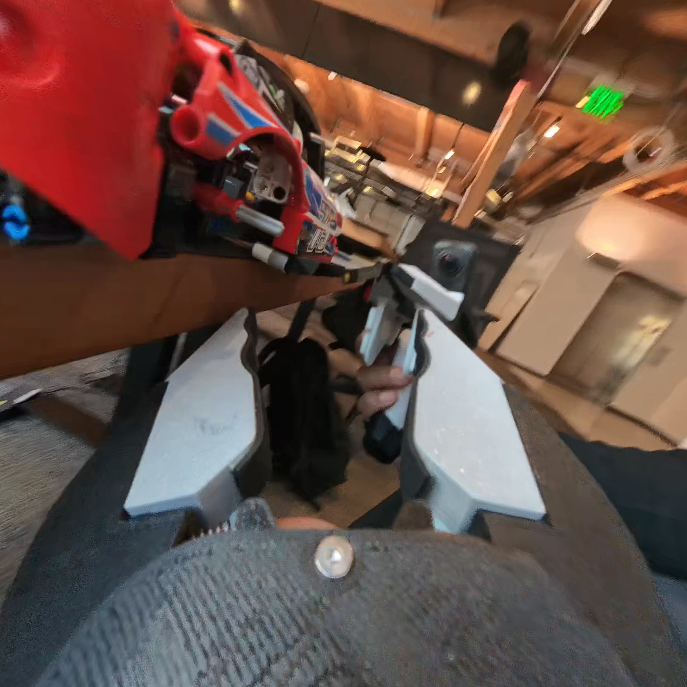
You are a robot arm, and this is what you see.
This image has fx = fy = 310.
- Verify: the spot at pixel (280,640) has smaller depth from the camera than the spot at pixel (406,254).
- Yep.
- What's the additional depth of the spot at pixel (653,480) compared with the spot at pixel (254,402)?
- ~187 millimetres.
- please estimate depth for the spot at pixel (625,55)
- ~3064 millimetres.
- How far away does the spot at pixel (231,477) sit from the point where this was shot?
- ~66 millimetres.
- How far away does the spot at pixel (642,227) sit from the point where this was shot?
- ~5004 millimetres.
